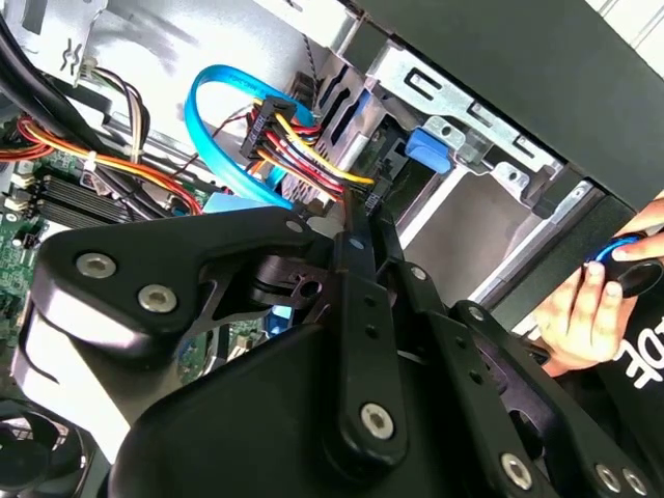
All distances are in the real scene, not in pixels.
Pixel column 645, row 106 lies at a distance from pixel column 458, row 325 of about 10 centimetres.
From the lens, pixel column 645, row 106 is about 13 centimetres away.
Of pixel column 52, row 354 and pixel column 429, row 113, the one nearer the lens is pixel column 52, row 354.
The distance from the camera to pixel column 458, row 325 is 10 centimetres.
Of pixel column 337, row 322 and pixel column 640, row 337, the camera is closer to pixel column 337, row 322.
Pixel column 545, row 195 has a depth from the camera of 15 centimetres.
